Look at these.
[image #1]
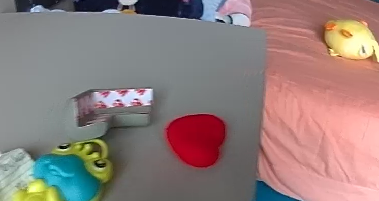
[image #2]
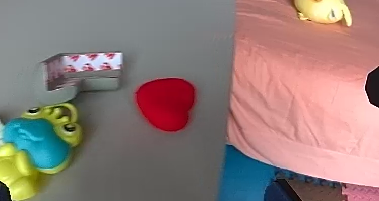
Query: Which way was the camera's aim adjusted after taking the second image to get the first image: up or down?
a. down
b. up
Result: b
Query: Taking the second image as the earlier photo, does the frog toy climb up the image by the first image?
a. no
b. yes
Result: a
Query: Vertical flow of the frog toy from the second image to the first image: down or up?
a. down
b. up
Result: a
